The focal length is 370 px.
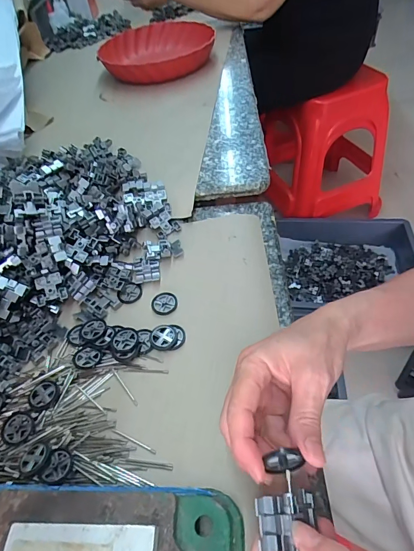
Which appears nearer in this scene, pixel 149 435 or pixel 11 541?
pixel 11 541

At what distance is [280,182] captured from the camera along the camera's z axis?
4.226 ft

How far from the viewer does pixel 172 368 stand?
35.3 centimetres

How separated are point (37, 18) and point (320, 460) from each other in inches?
45.55

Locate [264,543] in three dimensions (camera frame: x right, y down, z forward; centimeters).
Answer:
(3.2, 15.0, 20.7)

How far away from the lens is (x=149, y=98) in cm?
70.1

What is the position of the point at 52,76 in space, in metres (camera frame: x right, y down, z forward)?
(-0.380, -0.490, 0.908)

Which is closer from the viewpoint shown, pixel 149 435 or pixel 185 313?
pixel 149 435

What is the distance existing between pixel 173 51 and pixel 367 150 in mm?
834

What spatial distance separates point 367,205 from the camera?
1.344 metres

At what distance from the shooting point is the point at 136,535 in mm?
224

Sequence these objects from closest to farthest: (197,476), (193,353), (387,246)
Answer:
(197,476) → (193,353) → (387,246)

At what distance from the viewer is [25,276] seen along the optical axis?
39.4 cm

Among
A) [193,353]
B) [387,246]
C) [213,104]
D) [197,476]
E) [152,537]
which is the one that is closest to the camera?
[152,537]

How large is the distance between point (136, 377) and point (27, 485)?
11.7 centimetres

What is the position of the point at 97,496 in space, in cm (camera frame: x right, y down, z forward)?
(-7.4, 15.0, 25.1)

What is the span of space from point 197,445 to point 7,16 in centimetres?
73.7

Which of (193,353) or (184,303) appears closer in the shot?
(193,353)

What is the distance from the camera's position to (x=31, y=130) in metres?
0.658

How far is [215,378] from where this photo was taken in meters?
0.340

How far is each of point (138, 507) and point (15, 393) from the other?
0.174 m

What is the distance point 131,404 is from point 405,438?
0.995ft

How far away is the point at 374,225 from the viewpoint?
1.254 metres
